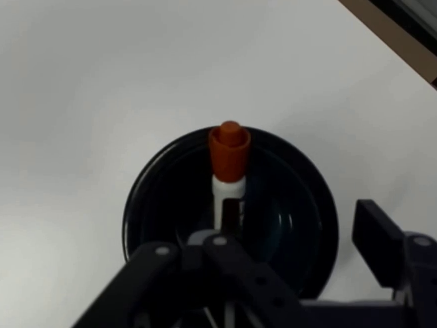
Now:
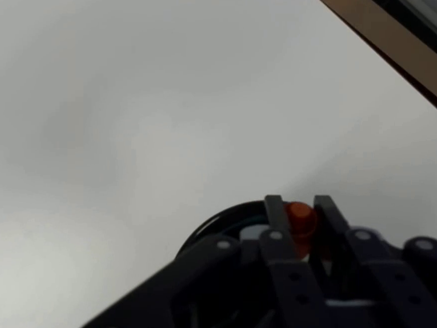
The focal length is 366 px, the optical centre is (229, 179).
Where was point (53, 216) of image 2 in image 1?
[18, 172]
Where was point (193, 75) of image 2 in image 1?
[161, 27]
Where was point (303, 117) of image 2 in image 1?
[273, 69]
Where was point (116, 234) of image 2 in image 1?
[84, 189]
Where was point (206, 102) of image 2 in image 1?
[175, 54]
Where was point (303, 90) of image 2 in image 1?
[273, 41]
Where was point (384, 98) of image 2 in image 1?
[353, 49]
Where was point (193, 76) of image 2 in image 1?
[161, 28]
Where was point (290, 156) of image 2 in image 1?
[261, 108]
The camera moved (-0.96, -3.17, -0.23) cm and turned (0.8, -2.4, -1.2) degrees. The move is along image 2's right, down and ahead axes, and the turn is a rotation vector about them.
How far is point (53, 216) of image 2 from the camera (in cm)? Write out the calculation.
In image 1: (18, 172)
Lens distortion: small
Without the rotation = (18, 172) rotated by (-0.8, 2.4, 1.2) degrees = (38, 173)
Shift in y = 173 − 216 = -43 px
Pixels from centre = 173 − 179 = -6 px
Depth = (focal length × move down − pixels from centre × move ahead) ÷ shift = (366 × (-3.17) − (-6) × (-0.23)) ÷ (-43) = (-1160.22 − 1.38) ÷ (-43) = -1161.6 ÷ (-43) = 27.0 cm
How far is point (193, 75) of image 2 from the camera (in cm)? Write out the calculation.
In image 1: (161, 27)
Lens distortion: small
Without the rotation = (161, 27) rotated by (-0.8, 2.4, 1.2) degrees = (180, 33)
Shift in y = 33 − 75 = -42 px
Pixels from centre = 33 − 179 = -146 px
Depth = (focal length × move down − pixels from centre × move ahead) ÷ shift = (366 × (-3.17) − (-146) × (-0.23)) ÷ (-42) = (-1160.22 − 33.58) ÷ (-42) = -1193.8 ÷ (-42) = 28.4 cm
